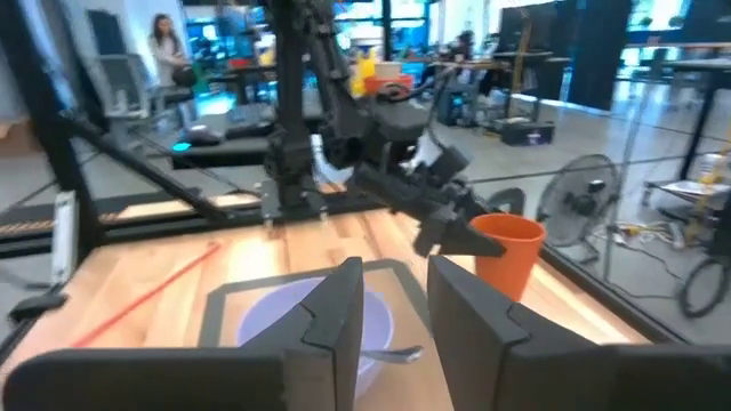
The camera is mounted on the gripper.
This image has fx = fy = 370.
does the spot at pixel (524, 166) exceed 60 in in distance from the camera yes
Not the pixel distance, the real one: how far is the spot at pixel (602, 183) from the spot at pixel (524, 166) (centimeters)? 174.5
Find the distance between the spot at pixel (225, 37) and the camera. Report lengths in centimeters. 452.6
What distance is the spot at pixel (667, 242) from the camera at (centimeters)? 220.8
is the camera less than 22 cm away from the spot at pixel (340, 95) no
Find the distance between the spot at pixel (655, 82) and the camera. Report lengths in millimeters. 4407
